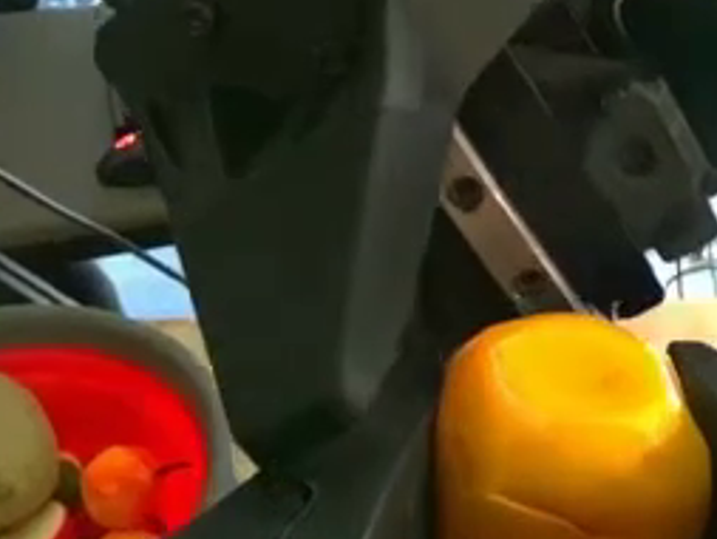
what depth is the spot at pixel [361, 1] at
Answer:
Approximately 11.4 cm.
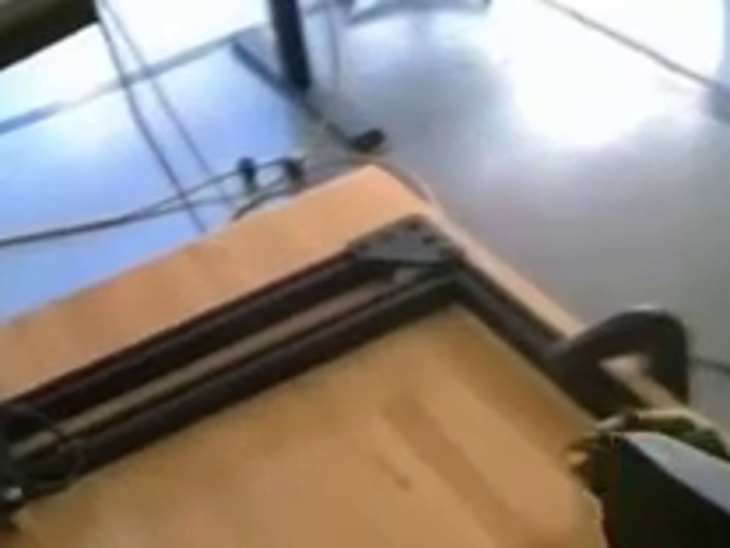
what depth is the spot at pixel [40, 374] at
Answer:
Approximately 74.7 cm.
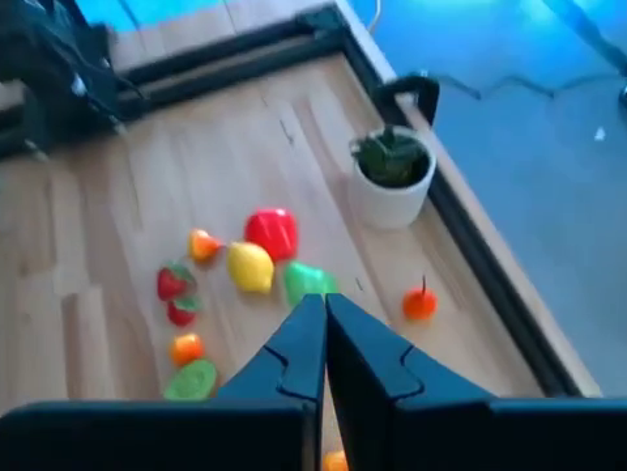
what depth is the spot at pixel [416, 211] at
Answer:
Approximately 43.3 cm.
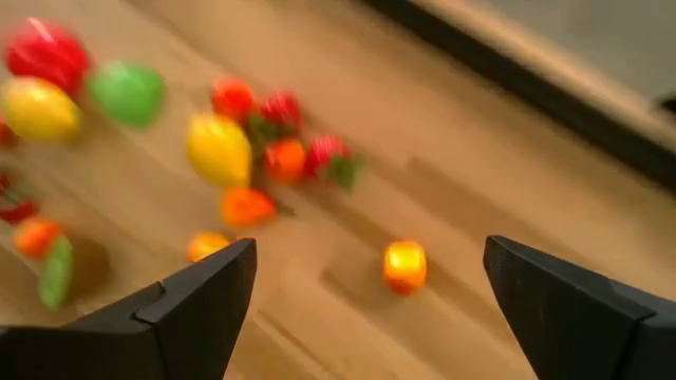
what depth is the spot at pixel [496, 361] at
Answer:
Approximately 22.7 cm.
